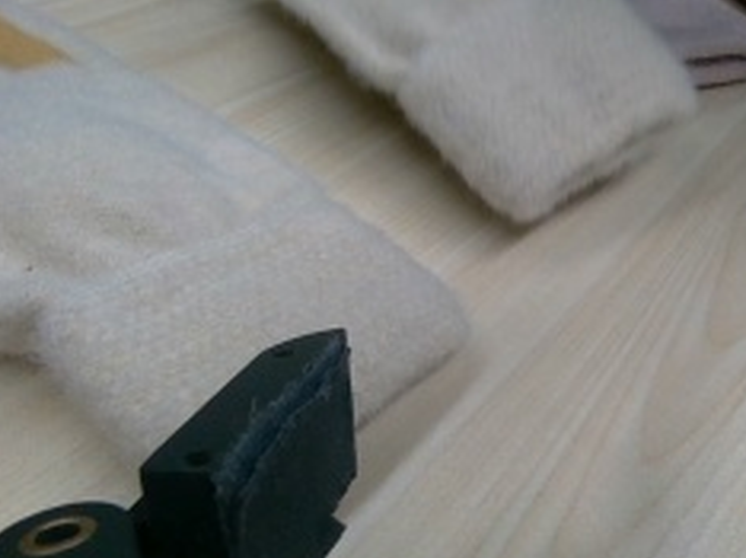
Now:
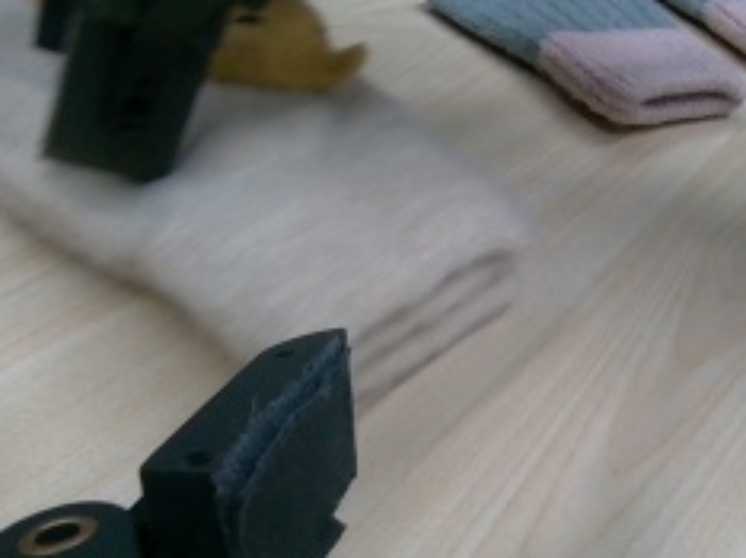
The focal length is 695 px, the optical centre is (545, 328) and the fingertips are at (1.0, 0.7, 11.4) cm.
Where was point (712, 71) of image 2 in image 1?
[737, 33]
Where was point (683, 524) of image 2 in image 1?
[721, 514]
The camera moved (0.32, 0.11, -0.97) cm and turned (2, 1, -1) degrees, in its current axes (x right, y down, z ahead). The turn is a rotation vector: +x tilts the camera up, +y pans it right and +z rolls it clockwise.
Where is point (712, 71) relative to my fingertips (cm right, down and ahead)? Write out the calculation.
In image 1: (737, 33)
Lens distortion: small
With the camera's turn undone = (737, 33) rotated by (-2, -1, 1) degrees = (726, 66)
Parallax in x = 726 - 712 = 14 px
Pixels from centre = 726 - 545 = 181 px
Depth = (focal length * move right - pixels from centre * move ahead) / parallax = (695 * 0.32 - 181 * (-0.97)) / 14 = (222.4 - (-175.57)) / 14 = 397.97 / 14 = 28.4 cm
Right of the camera = (x - centre x) * depth / focal length = (712 - 545) * 28.4 / 695 = 6.8 cm
Down from the camera = (y - centre y) * depth / focal length = (71 - 328) * 28.4 / 695 = -10.5 cm
From the fingertips = (right, down, depth) - fingertips = (6.8, -10.5, 28.4) - (1.0, 0.7, 11.4) = (5.8, -11.2, 17.0) cm
If I closed now, would that point be between the fingertips? no
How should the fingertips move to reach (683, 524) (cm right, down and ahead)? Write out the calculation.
In image 1: (721, 514)
Lens distortion: small
With the camera's turn undone = (721, 514) rotated by (-2, -1, 1) degrees = (706, 542)
Parallax in x = 706 - 683 = 23 px
Pixels from centre = 706 - 545 = 161 px
Depth = (focal length * move right - pixels from centre * move ahead) / parallax = (695 * 0.32 - 161 * (-0.97)) / 23 = (222.4 - (-156.17)) / 23 = 378.57 / 23 = 16.5 cm
Right of the camera = (x - centre x) * depth / focal length = (683 - 545) * 16.5 / 695 = 3.3 cm
Down from the camera = (y - centre y) * depth / focal length = (524 - 328) * 16.5 / 695 = 4.7 cm
From the fingertips = (right, down, depth) - fingertips = (3.3, 4.7, 16.5) - (1.0, 0.7, 11.4) = (2.3, 4.0, 5.1) cm
If I closed now, would that point be between the fingertips? no
